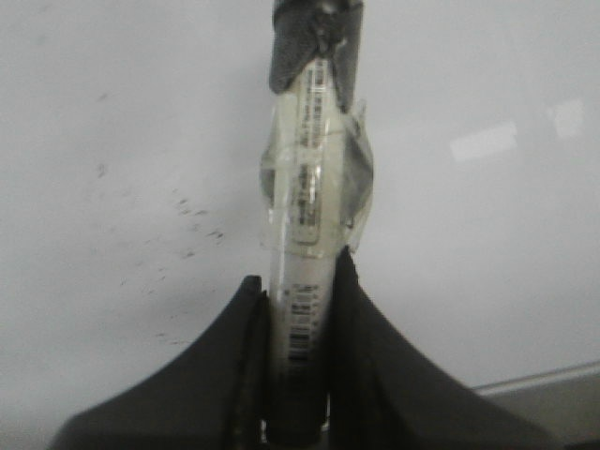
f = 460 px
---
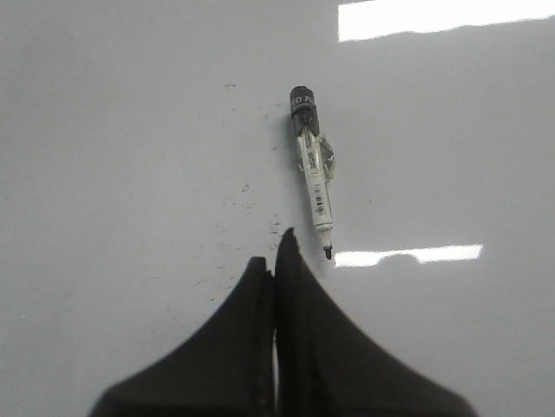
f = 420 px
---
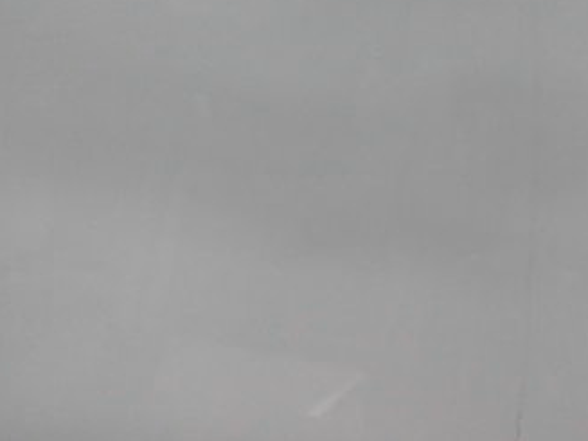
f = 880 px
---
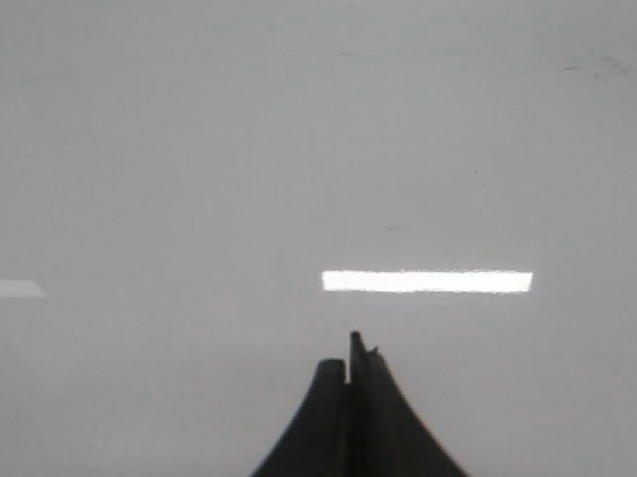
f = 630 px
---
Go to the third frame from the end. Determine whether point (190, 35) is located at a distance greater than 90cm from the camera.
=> no
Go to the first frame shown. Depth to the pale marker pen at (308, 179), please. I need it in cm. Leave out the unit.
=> 10.5
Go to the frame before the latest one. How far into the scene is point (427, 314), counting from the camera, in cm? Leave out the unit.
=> 29.7
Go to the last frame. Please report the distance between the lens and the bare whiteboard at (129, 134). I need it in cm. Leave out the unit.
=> 35.2
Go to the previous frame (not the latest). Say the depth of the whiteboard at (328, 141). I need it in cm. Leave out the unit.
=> 28.3
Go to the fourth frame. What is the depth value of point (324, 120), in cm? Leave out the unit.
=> 34.4
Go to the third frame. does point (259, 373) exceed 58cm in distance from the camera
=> no
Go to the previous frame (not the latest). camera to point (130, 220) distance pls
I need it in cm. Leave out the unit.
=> 30.9
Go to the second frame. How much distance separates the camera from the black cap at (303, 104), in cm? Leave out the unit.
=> 32.9
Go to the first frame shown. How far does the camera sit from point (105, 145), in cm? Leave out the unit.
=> 20.7
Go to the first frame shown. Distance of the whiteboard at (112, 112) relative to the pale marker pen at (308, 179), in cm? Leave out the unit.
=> 12.7
